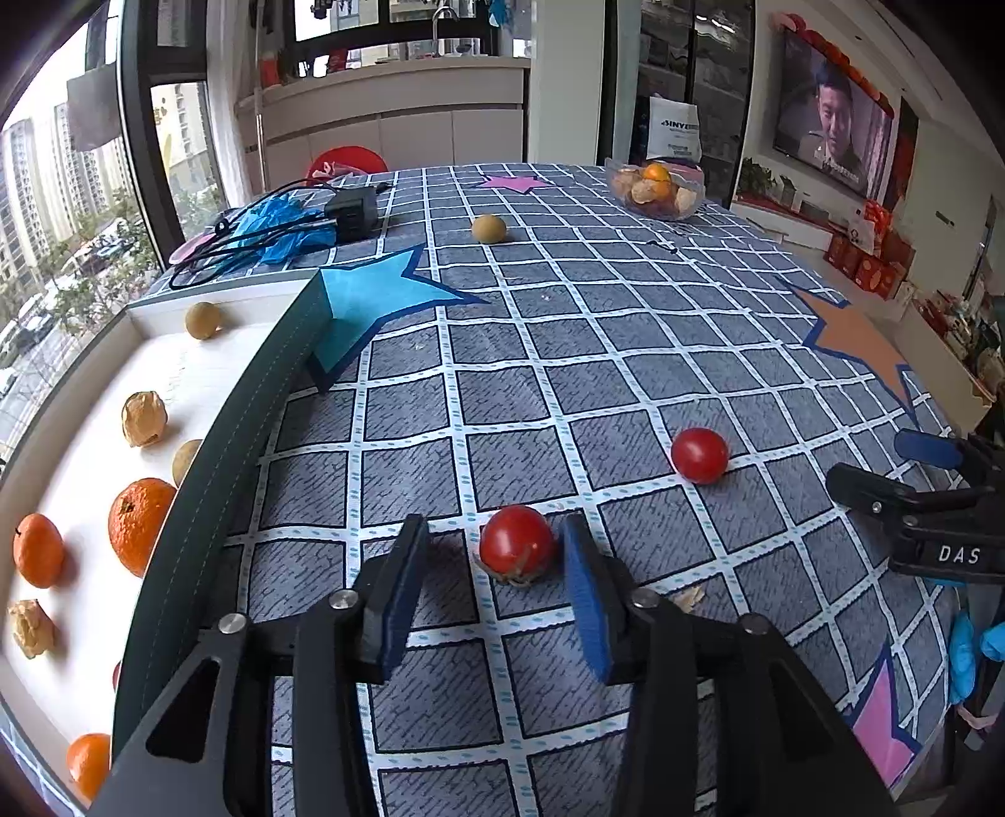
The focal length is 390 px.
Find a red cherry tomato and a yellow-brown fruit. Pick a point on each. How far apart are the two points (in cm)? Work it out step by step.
Red cherry tomato: pixel (517, 545), depth ≈ 10.3 cm
Yellow-brown fruit: pixel (488, 228), depth ≈ 27.3 cm
Gap in the image plane ≈ 18.9 cm
Depth gap = 27.3 - 10.3 = 17.0 cm
Distance = √(gap in the image plane² + depth gap²) = √(18.9² + 17.0²) = 25.4 cm
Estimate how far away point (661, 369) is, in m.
0.18
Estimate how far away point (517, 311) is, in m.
0.22
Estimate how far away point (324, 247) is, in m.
0.29
